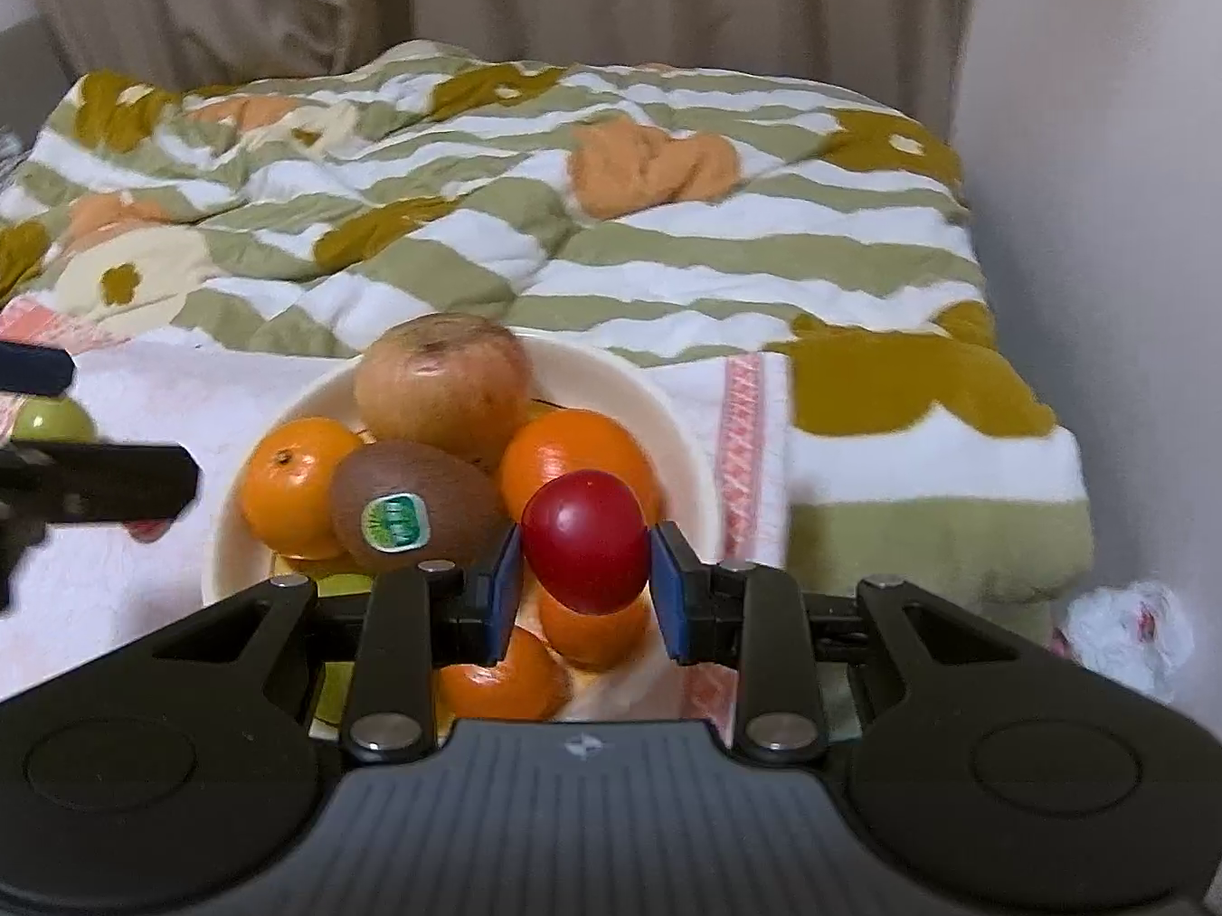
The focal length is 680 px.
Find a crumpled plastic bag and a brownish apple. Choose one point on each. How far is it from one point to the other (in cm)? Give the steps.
Crumpled plastic bag: pixel (1133, 626), depth ~ 42.5 cm
Brownish apple: pixel (441, 386), depth ~ 25.0 cm
Gap in the image plane ~ 58.5 cm
Depth gap = 42.5 - 25.0 = 17.5 cm
Straight-line distance = sqrt(gap in the image plane**2 + depth gap**2) = sqrt(58.5**2 + 17.5**2) = 61.1 cm
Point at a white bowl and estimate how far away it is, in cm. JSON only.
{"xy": [685, 462], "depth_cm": 25.4}
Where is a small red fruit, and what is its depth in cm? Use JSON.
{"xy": [586, 540], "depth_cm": 13.5}
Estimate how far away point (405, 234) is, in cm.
72.8
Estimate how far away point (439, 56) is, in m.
1.19
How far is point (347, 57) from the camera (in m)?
1.24
